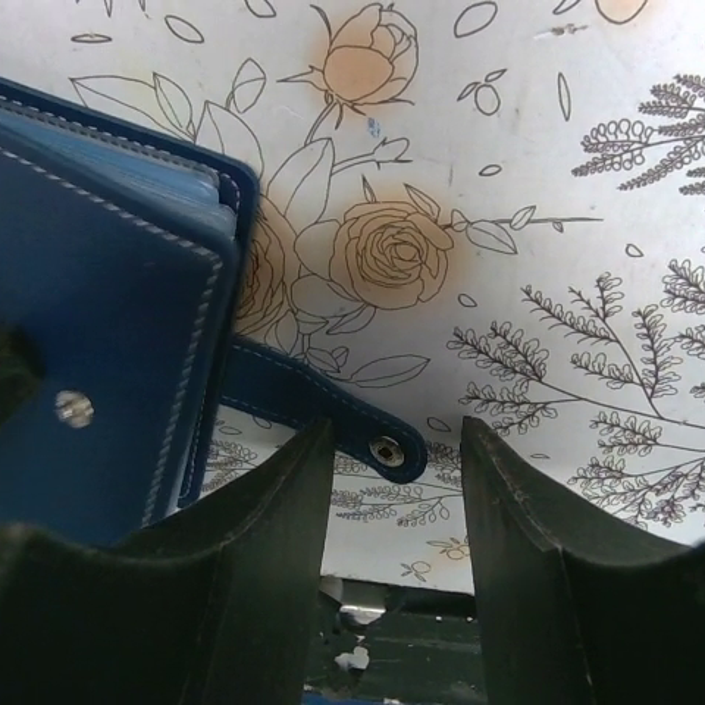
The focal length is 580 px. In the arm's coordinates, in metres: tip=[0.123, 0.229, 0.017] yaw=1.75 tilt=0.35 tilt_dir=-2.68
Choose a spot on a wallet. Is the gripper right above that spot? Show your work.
Wallet: pixel (88, 234)
Where the gripper would land: (396, 430)
Error right in the picture ≈ -0.053 m
Error up in the picture ≈ 0.060 m
Picture right, in the arm's axes = (cos(yaw), sin(yaw)) = (cos(1.75), sin(1.75)) = (-0.178, 0.984)
Picture up, in the arm's axes = (-sin(yaw), cos(yaw)) = (-0.984, -0.178)
Move = error right × picture right + error up × picture up = -0.053 × (-0.178, 0.984) + 0.060 × (-0.984, -0.178) = (-0.050, -0.063) m
New position = tip + move = (0.123, 0.229) + (-0.050, -0.063) = (0.073, 0.166) m
Length of the move = √((-0.050)² + (-0.063)²) = 0.080 m
Lined up (within 0.02 m)? 0.080 ≥ 0.02, so no
